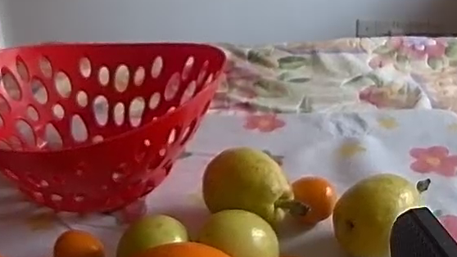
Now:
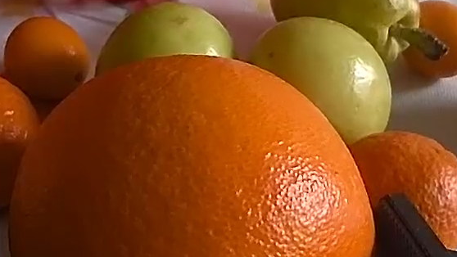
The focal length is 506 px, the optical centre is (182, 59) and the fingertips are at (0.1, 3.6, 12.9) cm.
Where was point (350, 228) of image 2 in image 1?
out of view
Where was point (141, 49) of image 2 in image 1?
[143, 243]
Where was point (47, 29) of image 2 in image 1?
[77, 237]
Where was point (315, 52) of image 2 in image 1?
[230, 229]
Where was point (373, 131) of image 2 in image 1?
out of view
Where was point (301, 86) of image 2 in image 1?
[224, 247]
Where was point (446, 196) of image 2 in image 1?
out of view
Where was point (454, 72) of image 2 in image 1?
[324, 217]
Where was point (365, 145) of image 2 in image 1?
out of view
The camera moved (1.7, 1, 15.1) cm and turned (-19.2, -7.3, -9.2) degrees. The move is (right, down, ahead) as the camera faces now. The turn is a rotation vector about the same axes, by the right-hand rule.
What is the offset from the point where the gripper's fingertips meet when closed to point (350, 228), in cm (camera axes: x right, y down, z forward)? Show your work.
In image 1: out of view, so can't triangulate
Depth by eye ≈ 8.8 cm
Right of the camera ≈ 3.2 cm
Down from the camera ≈ 3.2 cm
From the fingertips = (right, down, depth) − fingertips = (3.2, 3.2, 8.8) − (0.1, 3.6, 12.9) = (3.1, -0.4, -4.1) cm
Would closing now pinch that exact spot? maybe
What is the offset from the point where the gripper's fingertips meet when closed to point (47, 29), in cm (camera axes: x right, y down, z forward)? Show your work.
In image 1: (77, 237)
Lens distortion: too large to triangulate
Depth by eye ≈ 19.2 cm
Right of the camera ≈ -5.3 cm
Down from the camera ≈ -1.2 cm
From the fingertips = (right, down, depth) − fingertips = (-5.3, -1.2, 19.2) − (0.1, 3.6, 12.9) = (-5.4, -4.8, 6.3) cm
Would closing now pinch that exact spot? no
